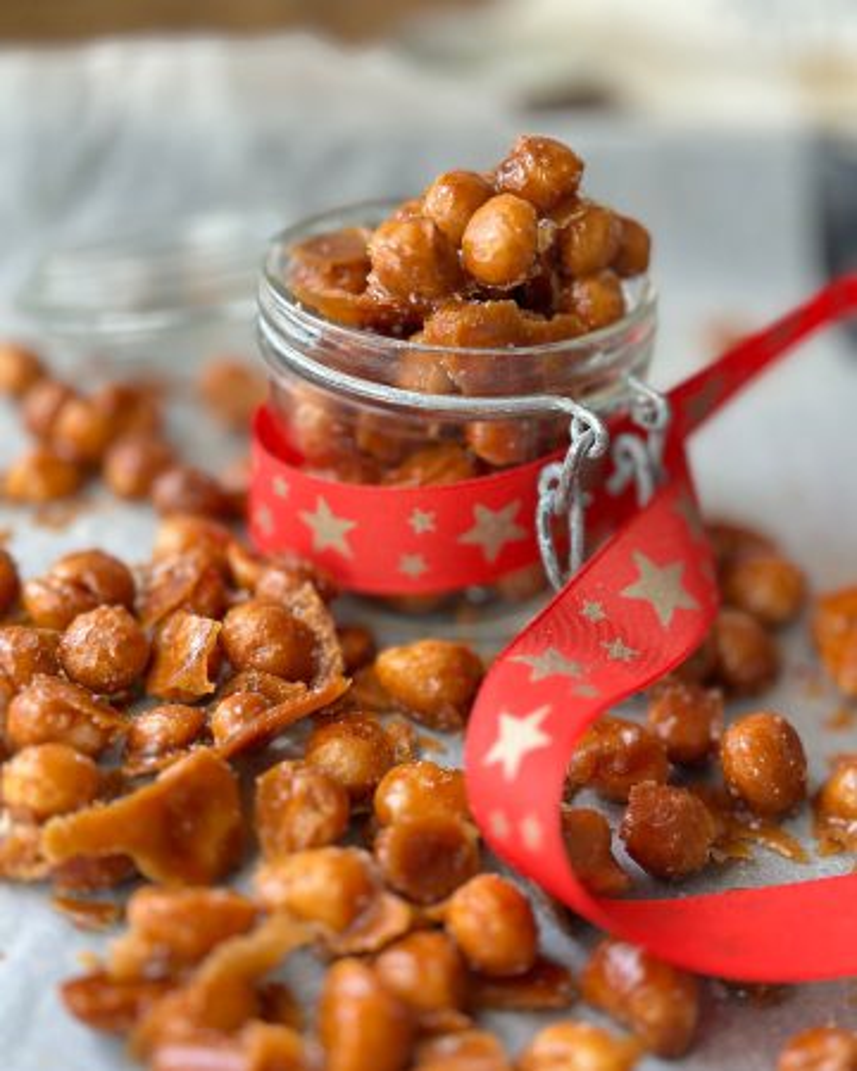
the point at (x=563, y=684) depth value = 15 in
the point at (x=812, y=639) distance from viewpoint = 17 in
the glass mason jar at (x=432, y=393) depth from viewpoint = 15 in
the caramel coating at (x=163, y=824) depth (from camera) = 14 in
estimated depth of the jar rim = 15 in
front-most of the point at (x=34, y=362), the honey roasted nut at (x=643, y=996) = the honey roasted nut at (x=643, y=996)
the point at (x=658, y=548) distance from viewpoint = 16 in
